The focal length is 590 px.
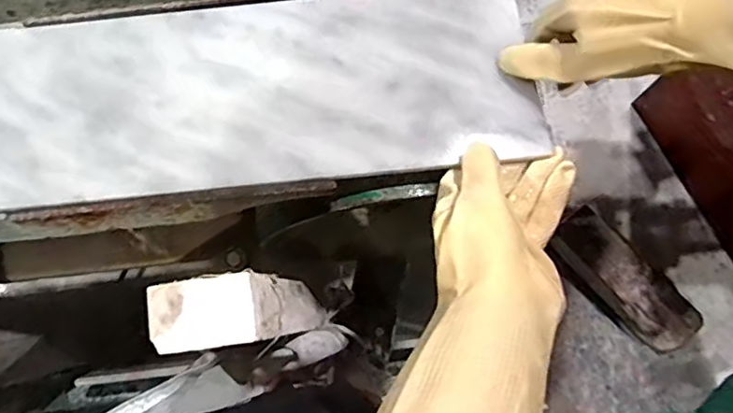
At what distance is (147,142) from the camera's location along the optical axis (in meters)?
0.420

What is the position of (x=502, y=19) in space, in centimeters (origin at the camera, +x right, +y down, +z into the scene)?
(10.4, -14.5, 45.3)

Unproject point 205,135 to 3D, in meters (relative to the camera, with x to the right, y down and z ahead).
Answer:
(-0.119, -0.052, 0.422)

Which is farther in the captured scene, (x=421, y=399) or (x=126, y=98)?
(x=126, y=98)

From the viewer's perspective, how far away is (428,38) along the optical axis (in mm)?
443

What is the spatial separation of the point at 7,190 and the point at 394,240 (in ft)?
1.361

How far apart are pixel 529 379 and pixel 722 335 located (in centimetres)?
101.7

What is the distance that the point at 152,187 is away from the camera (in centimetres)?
41.0

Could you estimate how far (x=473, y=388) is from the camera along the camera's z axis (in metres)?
0.316

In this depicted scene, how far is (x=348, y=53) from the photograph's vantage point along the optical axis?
17.26 inches

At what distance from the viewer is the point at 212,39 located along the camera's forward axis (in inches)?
17.43

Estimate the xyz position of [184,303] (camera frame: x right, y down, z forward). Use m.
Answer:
(-0.131, 0.068, 0.420)

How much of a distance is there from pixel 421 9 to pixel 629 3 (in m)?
0.152

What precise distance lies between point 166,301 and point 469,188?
227 millimetres

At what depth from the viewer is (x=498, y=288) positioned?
13.52 inches

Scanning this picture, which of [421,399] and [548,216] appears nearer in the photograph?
[421,399]

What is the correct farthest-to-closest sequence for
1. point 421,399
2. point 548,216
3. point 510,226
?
point 548,216
point 510,226
point 421,399

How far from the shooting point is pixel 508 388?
0.319 m

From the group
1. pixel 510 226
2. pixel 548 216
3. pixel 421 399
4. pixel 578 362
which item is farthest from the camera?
pixel 578 362

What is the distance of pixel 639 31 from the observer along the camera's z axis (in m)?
0.351

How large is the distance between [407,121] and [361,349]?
0.422m

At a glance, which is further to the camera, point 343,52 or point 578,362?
point 578,362

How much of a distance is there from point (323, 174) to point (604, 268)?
2.750 feet
